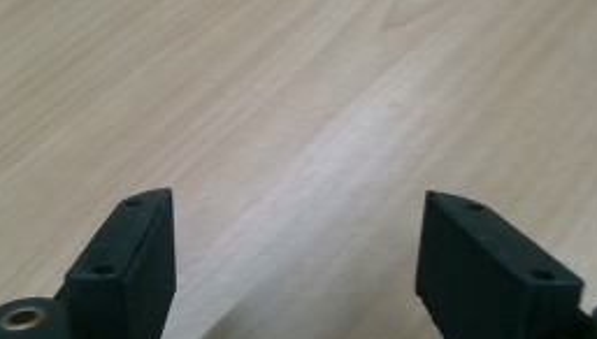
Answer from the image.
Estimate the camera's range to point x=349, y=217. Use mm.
around 131 mm
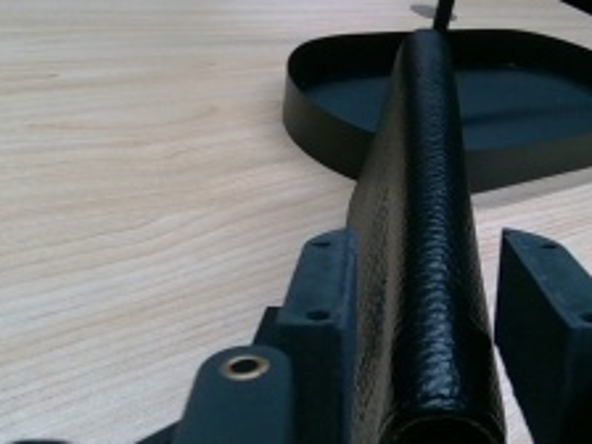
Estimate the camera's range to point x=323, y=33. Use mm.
around 489 mm
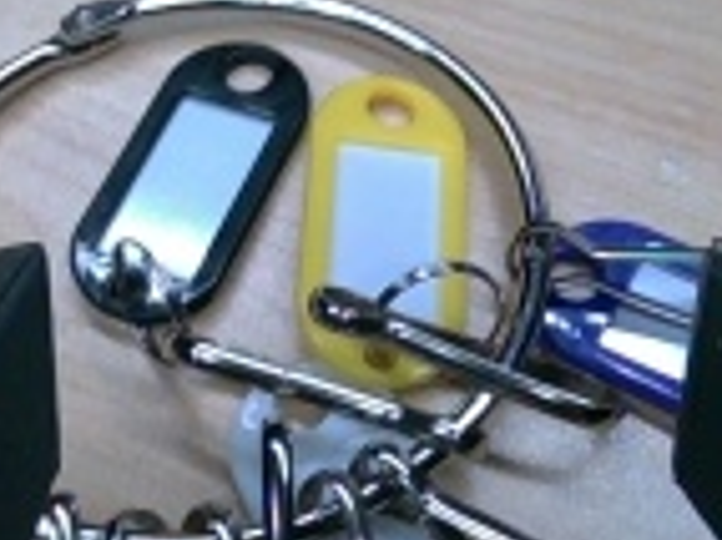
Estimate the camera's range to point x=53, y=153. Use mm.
around 154 mm
